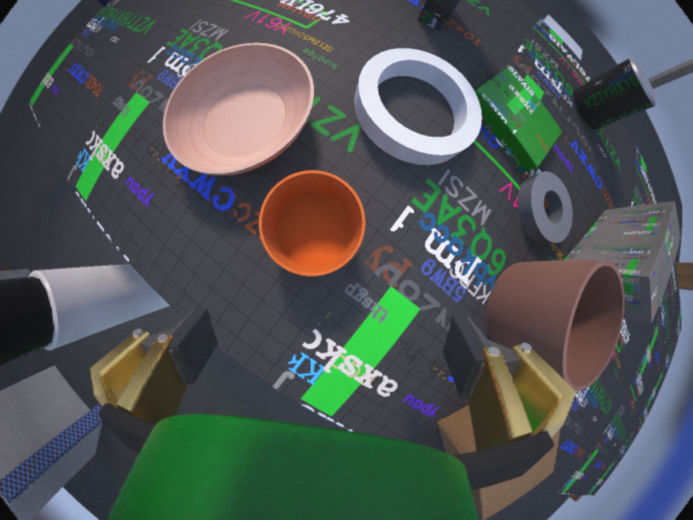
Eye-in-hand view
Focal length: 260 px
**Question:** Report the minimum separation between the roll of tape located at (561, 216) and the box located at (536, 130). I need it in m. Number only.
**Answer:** 0.006

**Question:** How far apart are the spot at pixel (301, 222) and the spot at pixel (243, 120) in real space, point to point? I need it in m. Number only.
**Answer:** 0.096

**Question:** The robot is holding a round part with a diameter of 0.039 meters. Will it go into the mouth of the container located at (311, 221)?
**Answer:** Yep.

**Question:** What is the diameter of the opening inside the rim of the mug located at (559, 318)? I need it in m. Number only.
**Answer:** 0.086

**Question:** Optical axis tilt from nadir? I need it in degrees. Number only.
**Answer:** 6

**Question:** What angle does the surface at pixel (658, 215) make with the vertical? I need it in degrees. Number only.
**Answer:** 0

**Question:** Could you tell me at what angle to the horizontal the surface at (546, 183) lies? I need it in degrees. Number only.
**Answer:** 0

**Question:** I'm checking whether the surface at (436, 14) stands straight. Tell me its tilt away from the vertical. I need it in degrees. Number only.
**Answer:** 0

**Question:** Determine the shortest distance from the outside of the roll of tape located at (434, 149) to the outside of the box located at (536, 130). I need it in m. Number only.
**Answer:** 0.005

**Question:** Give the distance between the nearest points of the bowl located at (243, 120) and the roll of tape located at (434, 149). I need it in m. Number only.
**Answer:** 0.034

